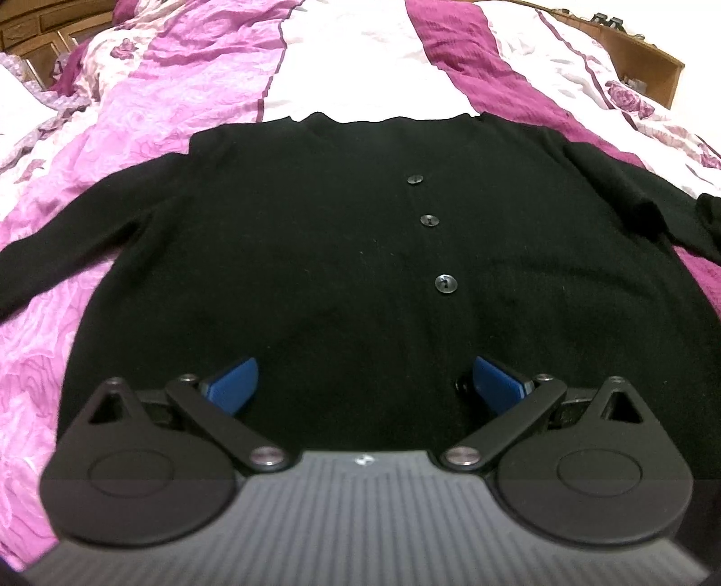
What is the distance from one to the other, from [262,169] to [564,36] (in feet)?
2.59

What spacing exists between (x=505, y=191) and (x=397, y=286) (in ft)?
0.44

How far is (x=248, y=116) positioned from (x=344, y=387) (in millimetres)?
368

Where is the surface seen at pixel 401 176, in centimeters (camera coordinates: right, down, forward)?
(2.8, -7.9, 25.2)

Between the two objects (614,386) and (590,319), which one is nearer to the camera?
(614,386)

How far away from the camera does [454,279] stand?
177mm

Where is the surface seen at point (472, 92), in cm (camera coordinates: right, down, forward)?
(15.9, -27.8, 42.9)

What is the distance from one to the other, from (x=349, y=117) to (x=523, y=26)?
1.919ft

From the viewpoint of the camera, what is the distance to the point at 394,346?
0.15 metres

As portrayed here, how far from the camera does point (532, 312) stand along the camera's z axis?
163 millimetres

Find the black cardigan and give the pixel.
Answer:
[342,252]

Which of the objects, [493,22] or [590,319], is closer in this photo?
[590,319]

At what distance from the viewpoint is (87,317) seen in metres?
0.14

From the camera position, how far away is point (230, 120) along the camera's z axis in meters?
0.36

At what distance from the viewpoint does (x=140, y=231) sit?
0.637 ft

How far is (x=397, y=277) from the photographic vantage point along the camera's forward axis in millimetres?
178

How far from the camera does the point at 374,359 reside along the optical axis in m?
0.14

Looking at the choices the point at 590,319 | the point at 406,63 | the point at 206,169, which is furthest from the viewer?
the point at 406,63
